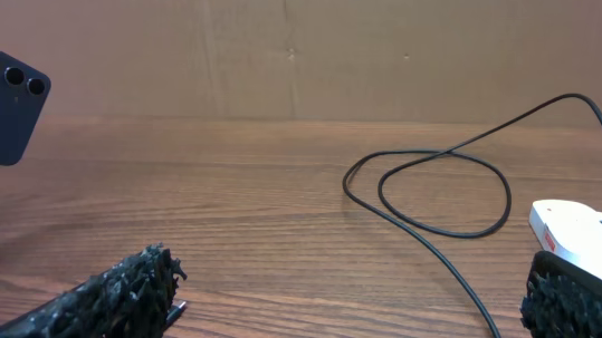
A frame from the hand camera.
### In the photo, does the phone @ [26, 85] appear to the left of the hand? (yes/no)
Yes.

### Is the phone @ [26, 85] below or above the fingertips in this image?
In the image, the phone @ [26, 85] is above the fingertips.

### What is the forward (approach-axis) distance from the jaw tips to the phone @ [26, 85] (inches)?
It's 7.1 in.

